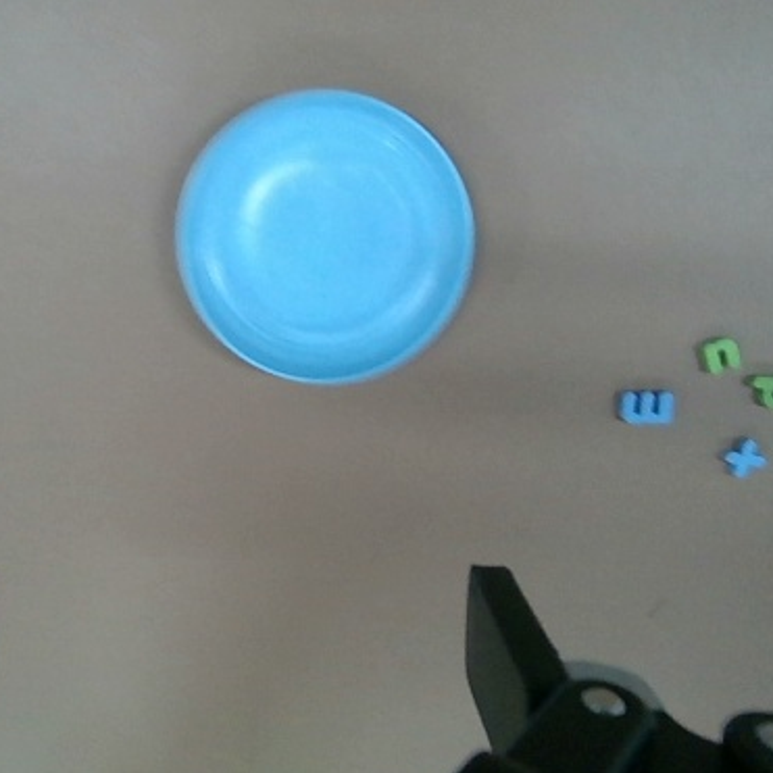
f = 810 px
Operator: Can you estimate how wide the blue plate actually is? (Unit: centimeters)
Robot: About 20.2 centimetres, judging by the image.
